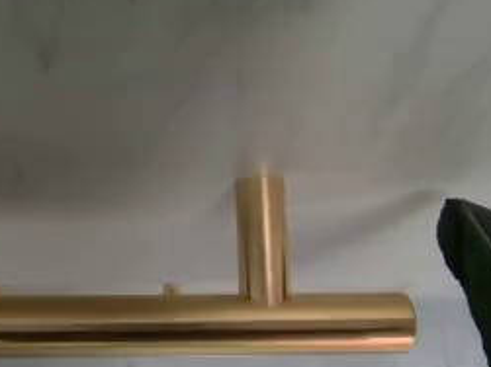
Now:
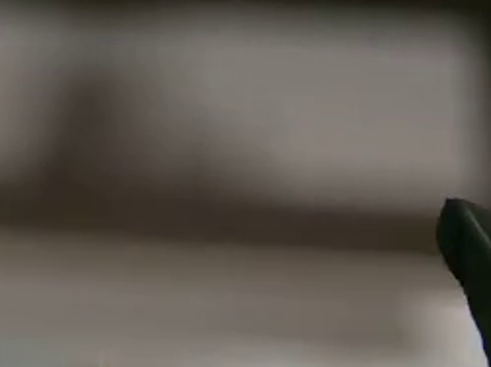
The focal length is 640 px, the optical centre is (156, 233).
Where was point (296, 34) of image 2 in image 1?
out of view
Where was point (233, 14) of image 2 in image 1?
out of view
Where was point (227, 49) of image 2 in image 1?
out of view
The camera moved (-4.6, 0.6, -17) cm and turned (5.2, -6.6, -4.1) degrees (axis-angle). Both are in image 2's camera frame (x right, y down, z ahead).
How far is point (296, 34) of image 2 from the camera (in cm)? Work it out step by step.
In image 1: out of view, so can't triangulate
Depth by eye ≈ 37.8 cm
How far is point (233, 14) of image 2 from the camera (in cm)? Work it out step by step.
In image 1: out of view, so can't triangulate
Depth by eye ≈ 38.1 cm
